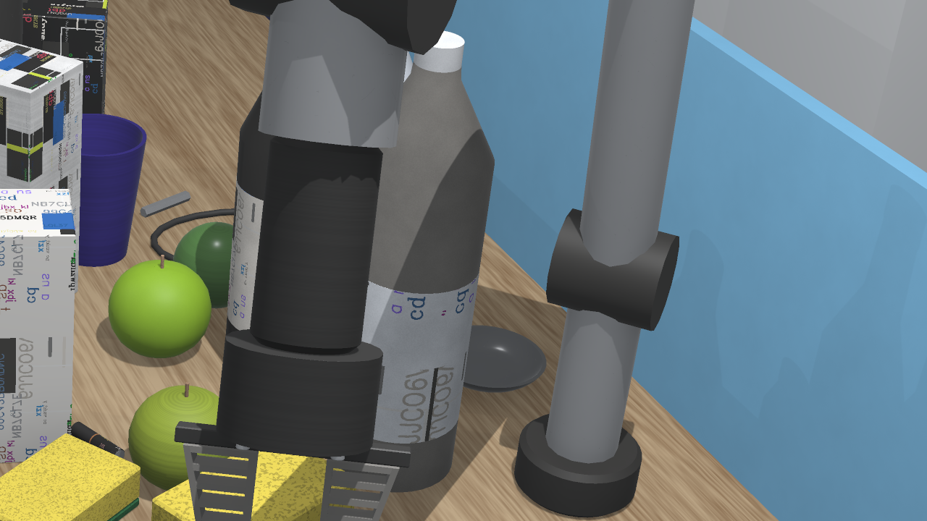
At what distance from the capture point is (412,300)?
1.163 metres

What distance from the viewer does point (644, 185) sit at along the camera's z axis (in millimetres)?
1119

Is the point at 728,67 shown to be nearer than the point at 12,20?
No

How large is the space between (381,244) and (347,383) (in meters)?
0.506

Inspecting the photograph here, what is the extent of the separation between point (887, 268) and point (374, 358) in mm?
837

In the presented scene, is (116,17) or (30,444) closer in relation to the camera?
(30,444)

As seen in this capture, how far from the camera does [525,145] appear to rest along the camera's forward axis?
1891 millimetres

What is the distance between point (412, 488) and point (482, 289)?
0.297 metres

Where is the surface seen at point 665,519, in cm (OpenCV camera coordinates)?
(13.8, 17.6, 124.4)

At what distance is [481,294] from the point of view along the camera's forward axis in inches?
58.68

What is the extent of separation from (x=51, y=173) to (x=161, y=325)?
13.9 cm

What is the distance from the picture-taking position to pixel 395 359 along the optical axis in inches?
46.61

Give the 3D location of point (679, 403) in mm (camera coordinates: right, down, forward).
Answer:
(201, 133, 1694)

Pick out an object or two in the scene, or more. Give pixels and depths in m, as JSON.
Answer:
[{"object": "bottle", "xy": [427, 263], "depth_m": 1.151}, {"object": "bowl", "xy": [501, 360], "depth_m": 1.394}]

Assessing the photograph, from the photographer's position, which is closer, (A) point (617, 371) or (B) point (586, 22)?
(A) point (617, 371)

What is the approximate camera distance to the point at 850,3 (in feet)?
7.778

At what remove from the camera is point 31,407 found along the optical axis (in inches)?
46.96

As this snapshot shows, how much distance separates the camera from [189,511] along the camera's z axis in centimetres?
112.3
